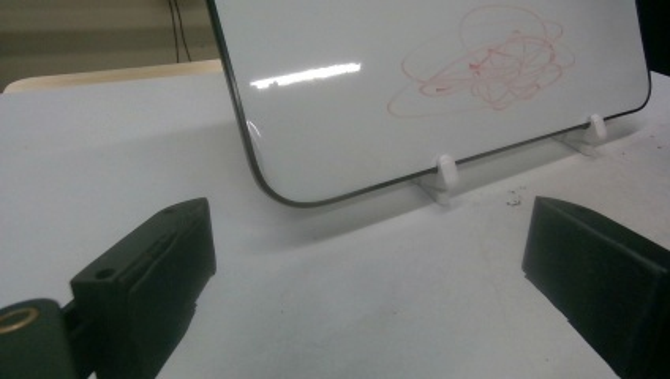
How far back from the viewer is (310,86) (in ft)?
0.656

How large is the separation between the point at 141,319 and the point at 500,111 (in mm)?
264

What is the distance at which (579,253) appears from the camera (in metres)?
0.076

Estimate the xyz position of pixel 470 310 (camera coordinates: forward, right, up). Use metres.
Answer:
(0.182, 0.072, -0.064)

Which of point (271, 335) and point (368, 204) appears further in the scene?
point (368, 204)

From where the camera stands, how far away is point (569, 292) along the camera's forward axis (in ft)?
0.258

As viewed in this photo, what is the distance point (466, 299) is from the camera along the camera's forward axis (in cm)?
18.7

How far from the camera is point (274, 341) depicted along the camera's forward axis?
16.3 centimetres

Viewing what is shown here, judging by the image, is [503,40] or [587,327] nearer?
[587,327]

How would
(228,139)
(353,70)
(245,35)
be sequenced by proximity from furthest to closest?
(228,139) → (353,70) → (245,35)

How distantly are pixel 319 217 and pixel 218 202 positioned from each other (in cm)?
7.0

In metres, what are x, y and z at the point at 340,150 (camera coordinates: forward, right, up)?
(0.206, 0.003, 0.023)

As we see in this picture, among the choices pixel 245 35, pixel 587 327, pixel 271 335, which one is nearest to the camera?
pixel 587 327

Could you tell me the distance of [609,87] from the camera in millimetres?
309

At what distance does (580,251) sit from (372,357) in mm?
113

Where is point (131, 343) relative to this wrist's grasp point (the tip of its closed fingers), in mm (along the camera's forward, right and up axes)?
(-55, -45, -19)

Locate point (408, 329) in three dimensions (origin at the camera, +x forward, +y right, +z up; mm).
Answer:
(172, 37, -70)

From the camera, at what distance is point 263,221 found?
0.730 ft

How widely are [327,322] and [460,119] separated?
164 millimetres

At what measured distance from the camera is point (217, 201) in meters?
0.235

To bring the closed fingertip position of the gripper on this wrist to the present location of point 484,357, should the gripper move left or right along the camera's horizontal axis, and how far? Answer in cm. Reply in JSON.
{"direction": "right", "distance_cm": 6.2}

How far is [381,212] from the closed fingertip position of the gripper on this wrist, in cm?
12.4

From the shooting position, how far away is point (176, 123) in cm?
30.5

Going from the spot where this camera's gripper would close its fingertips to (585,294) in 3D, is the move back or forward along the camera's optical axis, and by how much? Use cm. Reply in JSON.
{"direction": "back", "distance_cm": 3.9}

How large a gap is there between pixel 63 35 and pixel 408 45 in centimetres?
142.4

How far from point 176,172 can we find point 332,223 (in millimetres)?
126

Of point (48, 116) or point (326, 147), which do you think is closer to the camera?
point (326, 147)
